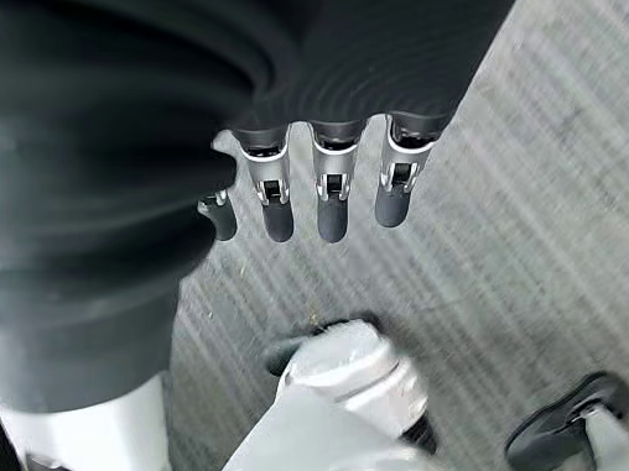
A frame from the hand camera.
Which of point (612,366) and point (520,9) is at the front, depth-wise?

Point (612,366)

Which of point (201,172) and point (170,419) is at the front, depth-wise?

Point (201,172)

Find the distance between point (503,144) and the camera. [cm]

58.8 centimeters

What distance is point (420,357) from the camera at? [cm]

57.6 centimeters

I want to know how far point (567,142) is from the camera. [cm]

56.9 centimeters

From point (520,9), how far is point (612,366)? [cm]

52.2 centimeters

